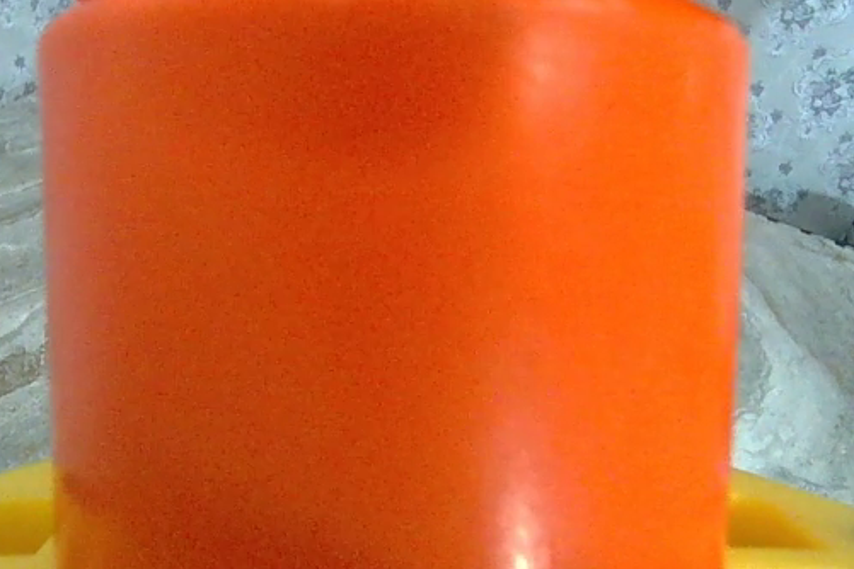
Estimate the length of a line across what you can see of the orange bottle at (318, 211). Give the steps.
True size ~ 5.6 cm
Edges: (48, 211), (740, 211)
Apparent size = 740 - 48 = 692 px
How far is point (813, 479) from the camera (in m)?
0.394
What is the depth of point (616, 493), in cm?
4.7
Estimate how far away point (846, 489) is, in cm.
39.2
